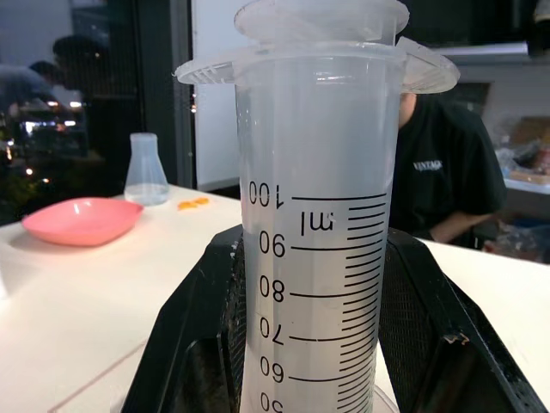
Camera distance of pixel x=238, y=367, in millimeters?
Roughly 73 mm.
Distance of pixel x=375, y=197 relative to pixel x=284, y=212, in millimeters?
Roughly 20 mm.
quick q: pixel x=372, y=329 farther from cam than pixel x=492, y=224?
No.
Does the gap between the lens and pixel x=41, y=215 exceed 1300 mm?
No.
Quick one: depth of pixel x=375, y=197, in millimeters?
Roughly 73 mm.
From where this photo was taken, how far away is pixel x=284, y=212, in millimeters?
Roughly 71 mm.
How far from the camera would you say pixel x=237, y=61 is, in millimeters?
Roughly 74 mm.
